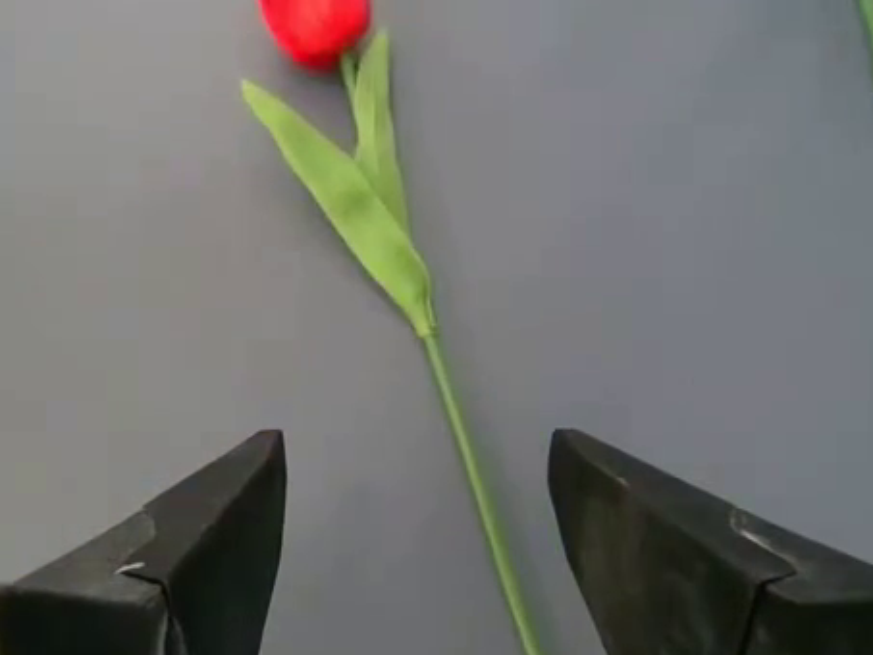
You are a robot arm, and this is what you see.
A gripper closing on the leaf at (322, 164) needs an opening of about 1.7 cm.
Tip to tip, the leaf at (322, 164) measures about 8.7 cm.
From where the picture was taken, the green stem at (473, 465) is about 18.6 cm away.
